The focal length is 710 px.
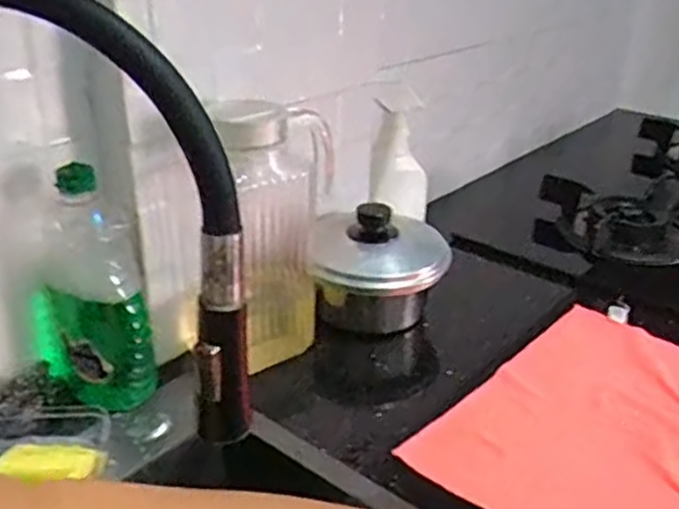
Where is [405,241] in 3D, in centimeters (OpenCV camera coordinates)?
(7.3, -1.4, 78.1)

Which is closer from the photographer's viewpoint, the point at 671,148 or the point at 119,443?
the point at 119,443

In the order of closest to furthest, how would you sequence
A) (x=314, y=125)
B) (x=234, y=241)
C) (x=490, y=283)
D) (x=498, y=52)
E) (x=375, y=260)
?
(x=234, y=241) → (x=314, y=125) → (x=375, y=260) → (x=490, y=283) → (x=498, y=52)

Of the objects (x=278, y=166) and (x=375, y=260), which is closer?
(x=278, y=166)

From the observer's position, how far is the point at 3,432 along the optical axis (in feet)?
1.979

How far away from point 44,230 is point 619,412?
0.549 m

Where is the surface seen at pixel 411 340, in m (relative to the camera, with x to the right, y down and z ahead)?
(0.083, 0.099, 0.811)

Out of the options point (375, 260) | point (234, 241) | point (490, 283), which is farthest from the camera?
point (490, 283)

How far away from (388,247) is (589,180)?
0.889 metres

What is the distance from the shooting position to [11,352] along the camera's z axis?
639mm

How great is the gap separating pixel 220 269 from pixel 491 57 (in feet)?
2.957

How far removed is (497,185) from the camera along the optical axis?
1.328 meters

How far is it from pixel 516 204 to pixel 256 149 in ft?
2.697

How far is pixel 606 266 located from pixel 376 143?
0.379 m

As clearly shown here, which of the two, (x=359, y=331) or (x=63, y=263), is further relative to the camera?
(x=359, y=331)

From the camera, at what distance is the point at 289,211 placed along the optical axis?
652 mm

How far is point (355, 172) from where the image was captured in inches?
34.95

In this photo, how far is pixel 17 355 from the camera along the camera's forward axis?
2.114 ft

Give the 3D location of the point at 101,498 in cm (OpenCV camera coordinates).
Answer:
(-11.4, 11.6, 33.8)

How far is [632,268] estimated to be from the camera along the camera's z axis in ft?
3.236

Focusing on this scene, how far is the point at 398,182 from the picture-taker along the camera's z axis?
919 millimetres

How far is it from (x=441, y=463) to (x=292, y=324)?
21.2 cm

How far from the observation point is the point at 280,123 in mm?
632
